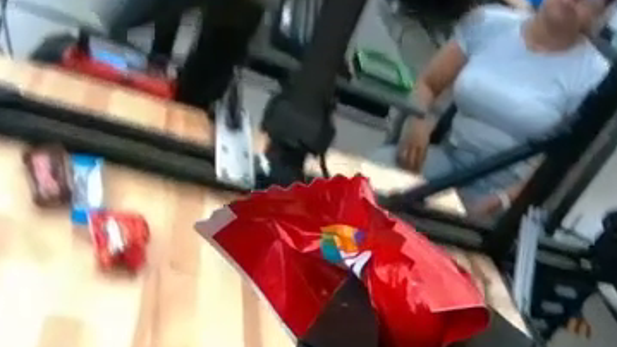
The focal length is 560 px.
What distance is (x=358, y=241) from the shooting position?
10.5cm

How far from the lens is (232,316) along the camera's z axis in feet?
1.831

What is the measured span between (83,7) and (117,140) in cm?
215.4

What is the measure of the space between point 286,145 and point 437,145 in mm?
924

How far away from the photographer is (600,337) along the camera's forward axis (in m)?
2.375

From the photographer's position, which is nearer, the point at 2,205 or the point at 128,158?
the point at 2,205

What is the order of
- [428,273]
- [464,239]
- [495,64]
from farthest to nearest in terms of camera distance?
[495,64]
[464,239]
[428,273]

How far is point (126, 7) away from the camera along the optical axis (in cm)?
14.6

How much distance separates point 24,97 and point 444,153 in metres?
1.103

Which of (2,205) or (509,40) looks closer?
(2,205)

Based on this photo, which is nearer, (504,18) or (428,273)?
(428,273)

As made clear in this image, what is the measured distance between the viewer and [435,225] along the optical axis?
32.90 inches

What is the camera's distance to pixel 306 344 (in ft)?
0.244

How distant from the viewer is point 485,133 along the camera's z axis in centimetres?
146.0

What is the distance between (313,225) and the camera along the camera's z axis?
113mm

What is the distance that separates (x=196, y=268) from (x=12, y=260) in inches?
6.62

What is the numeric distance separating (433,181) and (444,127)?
0.811 meters

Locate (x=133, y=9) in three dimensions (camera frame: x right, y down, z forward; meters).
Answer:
(-0.044, -0.041, 0.147)

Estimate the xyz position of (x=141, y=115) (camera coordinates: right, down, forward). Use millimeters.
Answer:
(-224, -77, 781)

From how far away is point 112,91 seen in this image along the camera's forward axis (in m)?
0.800

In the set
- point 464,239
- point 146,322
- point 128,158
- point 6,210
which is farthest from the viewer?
point 464,239

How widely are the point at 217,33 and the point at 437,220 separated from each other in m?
0.464

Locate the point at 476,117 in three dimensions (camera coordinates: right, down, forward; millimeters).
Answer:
(447, -147, 1454)
